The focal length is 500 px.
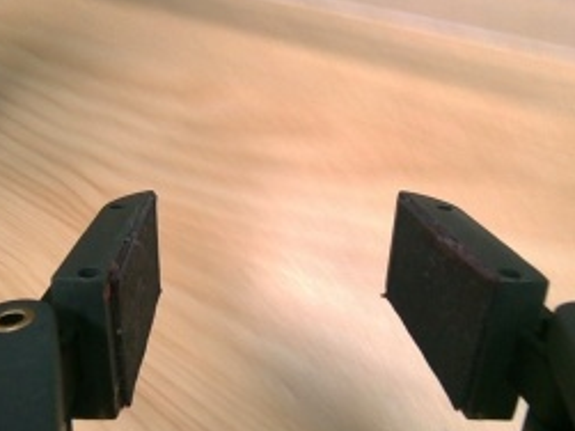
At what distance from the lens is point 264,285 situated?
156mm

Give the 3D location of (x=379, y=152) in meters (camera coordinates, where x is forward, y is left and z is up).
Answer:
(0.182, -0.032, 0.023)

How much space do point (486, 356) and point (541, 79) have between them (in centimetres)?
15.1

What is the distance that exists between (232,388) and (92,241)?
0.247 ft

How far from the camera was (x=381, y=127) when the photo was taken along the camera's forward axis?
0.188 m

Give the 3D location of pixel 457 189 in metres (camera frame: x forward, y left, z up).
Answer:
(0.171, -0.055, 0.009)

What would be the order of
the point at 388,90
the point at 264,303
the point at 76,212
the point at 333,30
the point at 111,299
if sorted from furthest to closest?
the point at 333,30, the point at 388,90, the point at 76,212, the point at 264,303, the point at 111,299

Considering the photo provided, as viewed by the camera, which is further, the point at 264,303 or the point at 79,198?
the point at 79,198

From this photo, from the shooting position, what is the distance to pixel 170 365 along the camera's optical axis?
14.4 cm

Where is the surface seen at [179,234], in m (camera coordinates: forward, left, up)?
(0.168, 0.037, -0.007)

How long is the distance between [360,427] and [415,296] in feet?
0.169

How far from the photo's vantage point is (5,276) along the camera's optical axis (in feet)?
0.536

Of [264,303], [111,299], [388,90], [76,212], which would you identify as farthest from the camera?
[388,90]

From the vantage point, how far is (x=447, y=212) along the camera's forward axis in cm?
9.9

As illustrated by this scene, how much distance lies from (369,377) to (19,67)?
21.0cm

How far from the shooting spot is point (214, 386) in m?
0.140

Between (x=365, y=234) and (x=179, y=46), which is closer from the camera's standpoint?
(x=365, y=234)

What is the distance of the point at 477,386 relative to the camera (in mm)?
82

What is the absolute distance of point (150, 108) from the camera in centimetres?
20.3

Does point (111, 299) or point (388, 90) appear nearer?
point (111, 299)

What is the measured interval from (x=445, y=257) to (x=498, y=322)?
15 mm

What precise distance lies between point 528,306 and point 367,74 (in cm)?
14.6

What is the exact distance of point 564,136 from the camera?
18.0 cm
